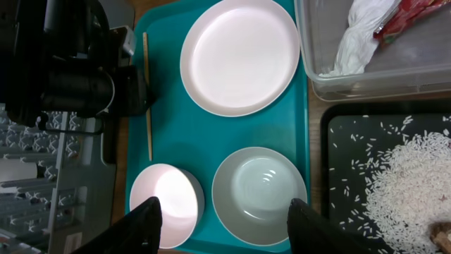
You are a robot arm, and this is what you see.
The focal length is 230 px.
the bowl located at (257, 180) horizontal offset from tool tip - 47 mm to the right
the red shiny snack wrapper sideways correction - 202 mm to the right
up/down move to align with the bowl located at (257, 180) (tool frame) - 133 mm down
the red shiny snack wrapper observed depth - 252 mm
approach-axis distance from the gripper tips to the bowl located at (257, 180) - 190 mm
